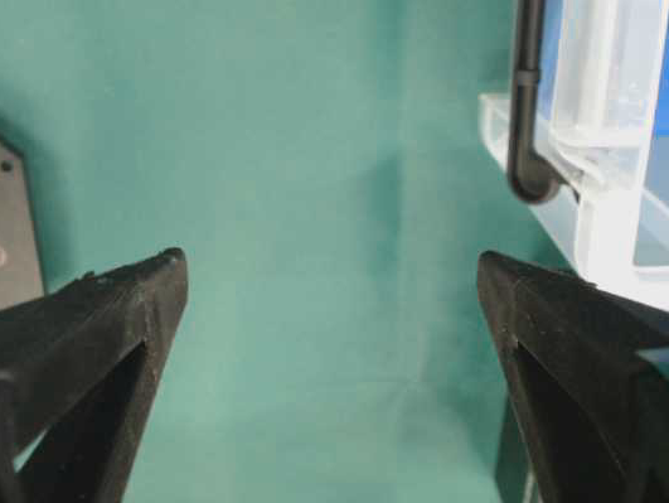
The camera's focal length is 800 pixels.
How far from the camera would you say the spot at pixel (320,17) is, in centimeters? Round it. 36 centimeters or so.
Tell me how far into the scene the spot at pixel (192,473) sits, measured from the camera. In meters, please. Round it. The camera is 0.47 meters from the spot at pixel (192,473).
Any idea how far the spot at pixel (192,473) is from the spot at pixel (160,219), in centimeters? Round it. About 16 centimeters.
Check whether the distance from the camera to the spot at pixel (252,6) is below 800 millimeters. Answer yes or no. yes
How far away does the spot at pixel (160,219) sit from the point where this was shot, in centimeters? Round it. About 40 centimeters from the camera.
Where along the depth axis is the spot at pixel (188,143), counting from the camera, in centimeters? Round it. Looks like 38 centimeters.
